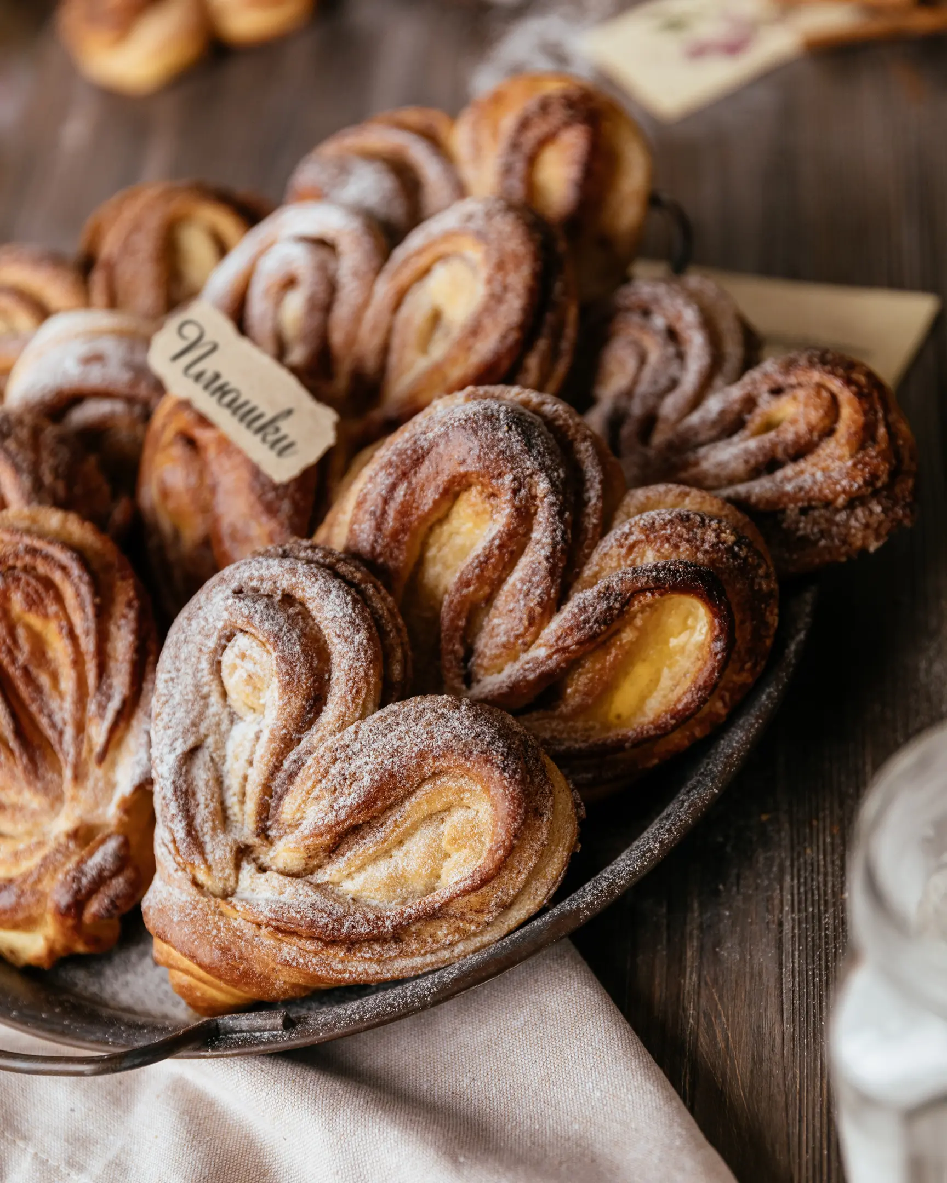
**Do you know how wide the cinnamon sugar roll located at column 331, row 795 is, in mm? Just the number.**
103

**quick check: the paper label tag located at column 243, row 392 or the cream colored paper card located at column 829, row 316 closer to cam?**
paper label tag

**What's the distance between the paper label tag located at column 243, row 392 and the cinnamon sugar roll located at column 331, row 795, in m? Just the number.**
0.126

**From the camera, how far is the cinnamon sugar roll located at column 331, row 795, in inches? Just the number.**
16.5

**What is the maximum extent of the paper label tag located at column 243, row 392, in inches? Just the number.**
2.2

